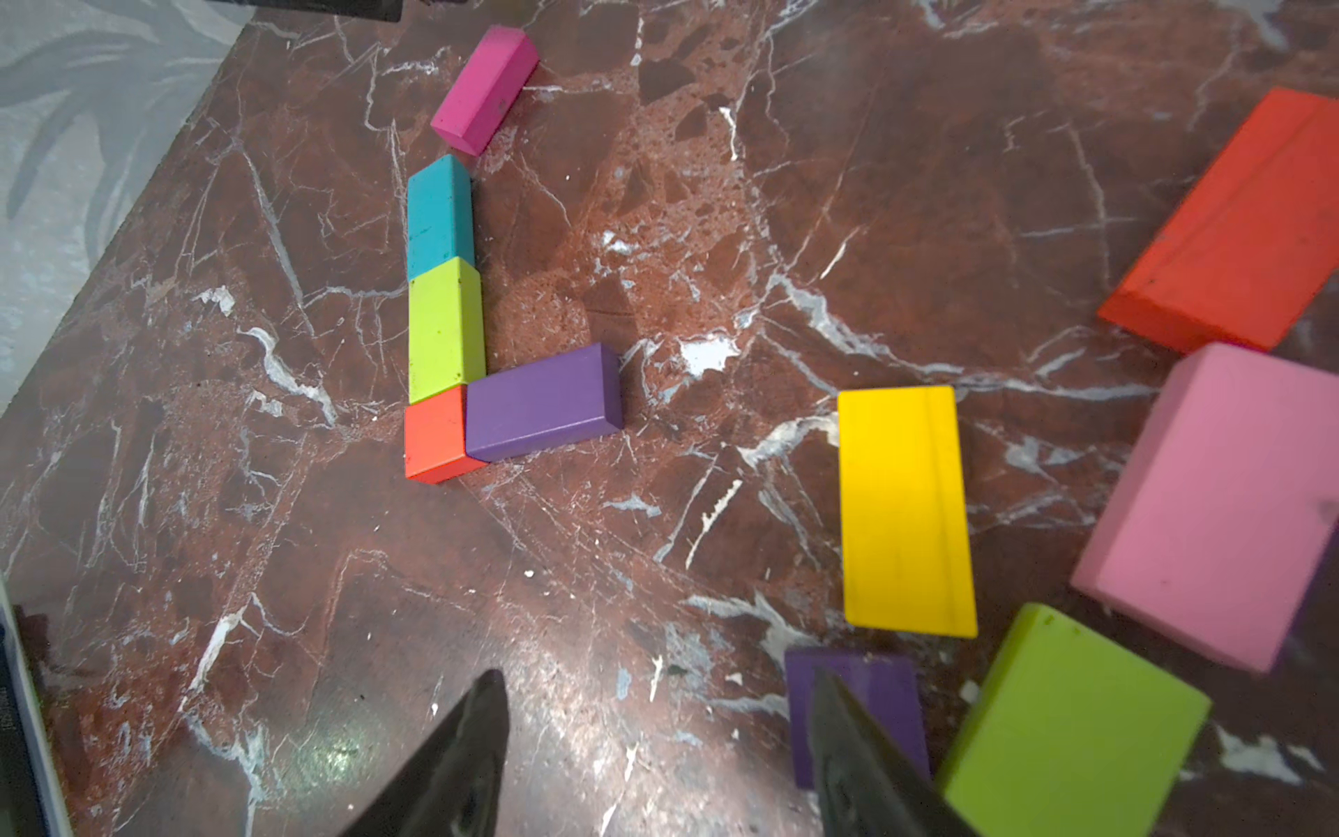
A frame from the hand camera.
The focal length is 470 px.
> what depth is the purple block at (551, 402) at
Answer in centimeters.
Maybe 17.2 cm.
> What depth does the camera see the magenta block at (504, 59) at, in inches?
That's 9.3 in.
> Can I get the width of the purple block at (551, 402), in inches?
Close to 1.2 in.
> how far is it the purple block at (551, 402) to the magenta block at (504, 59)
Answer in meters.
About 0.180 m apart.
